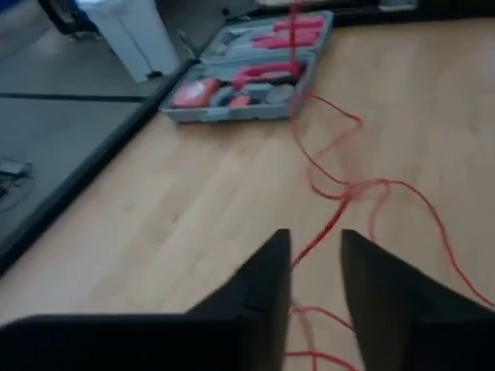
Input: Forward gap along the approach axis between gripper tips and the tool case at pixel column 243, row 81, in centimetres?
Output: approx. 38.8 cm
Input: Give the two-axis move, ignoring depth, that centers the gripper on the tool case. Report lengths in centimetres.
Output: left: 7.0 cm, up: 3.6 cm
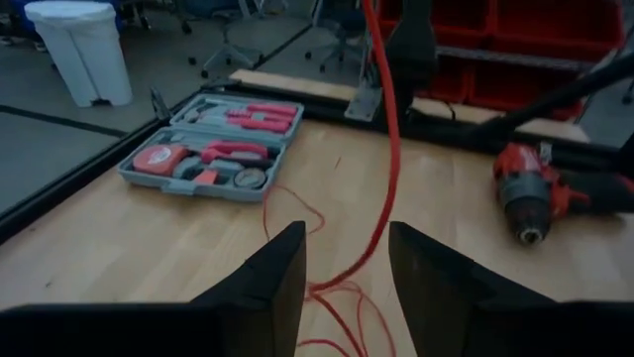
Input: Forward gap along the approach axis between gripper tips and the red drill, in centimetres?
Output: approx. 25.3 cm
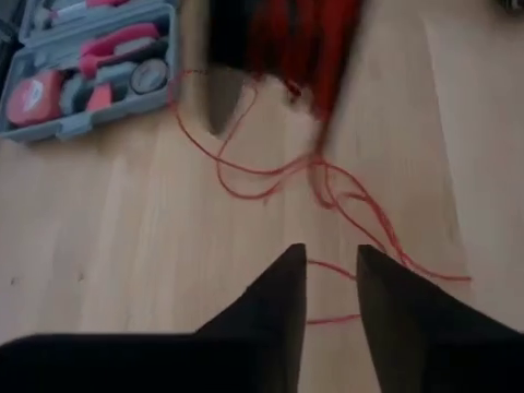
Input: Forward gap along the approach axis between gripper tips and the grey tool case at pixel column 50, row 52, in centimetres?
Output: approx. 33.1 cm
